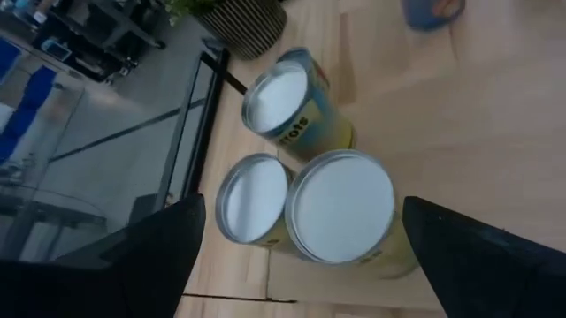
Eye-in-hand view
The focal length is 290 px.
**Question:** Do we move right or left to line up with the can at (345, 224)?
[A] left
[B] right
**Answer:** [B] right

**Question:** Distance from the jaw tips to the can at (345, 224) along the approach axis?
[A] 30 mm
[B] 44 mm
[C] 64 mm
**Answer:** [B] 44 mm

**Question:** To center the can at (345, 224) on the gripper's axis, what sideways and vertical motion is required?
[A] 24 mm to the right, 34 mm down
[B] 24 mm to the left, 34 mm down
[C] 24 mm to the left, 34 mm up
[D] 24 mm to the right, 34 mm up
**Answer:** [A] 24 mm to the right, 34 mm down

